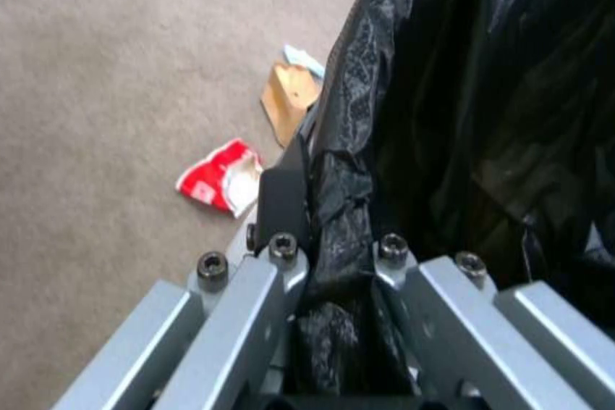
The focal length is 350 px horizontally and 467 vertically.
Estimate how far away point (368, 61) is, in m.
0.124
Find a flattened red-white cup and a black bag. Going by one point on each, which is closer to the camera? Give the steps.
Flattened red-white cup: at (224, 176), depth ~ 60.5 cm
Black bag: at (486, 85), depth ~ 17.4 cm
Compare the depths: 17.4 < 60.5
Answer: black bag
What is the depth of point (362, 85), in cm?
12.1
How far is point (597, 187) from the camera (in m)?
0.186
